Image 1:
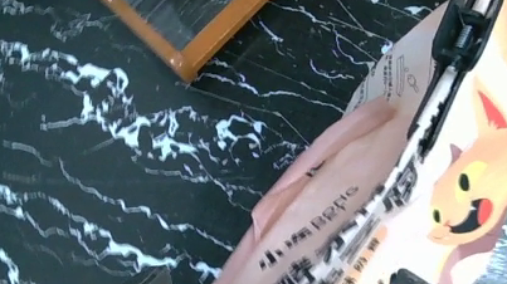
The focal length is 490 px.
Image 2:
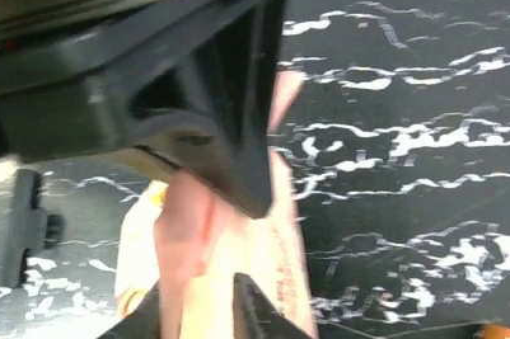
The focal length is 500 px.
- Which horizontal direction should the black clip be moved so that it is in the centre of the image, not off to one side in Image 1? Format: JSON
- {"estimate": "left"}
